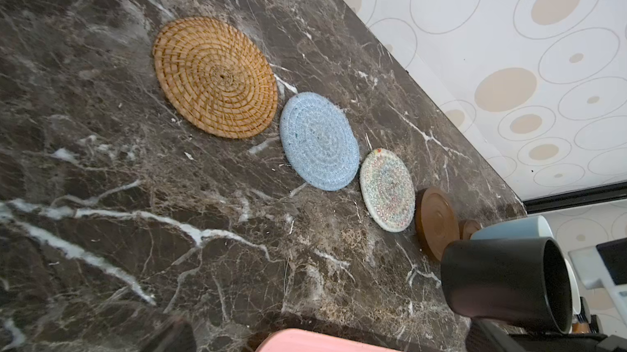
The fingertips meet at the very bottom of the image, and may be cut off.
Please estimate how far the brown wooden coaster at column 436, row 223 lies ahead of the gripper tips along its pointing axis. No need to be exact. Reply in plain English.
281 millimetres in the pointing direction.
How much reach is still needed along the approach axis to get level with the black cup? No need to be exact. Reply in plain English.
Estimated 130 millimetres.
I need to line up with the black cup. How far sideways? No need to be exact. Reply in plain English.
It comes to 165 millimetres to the right.
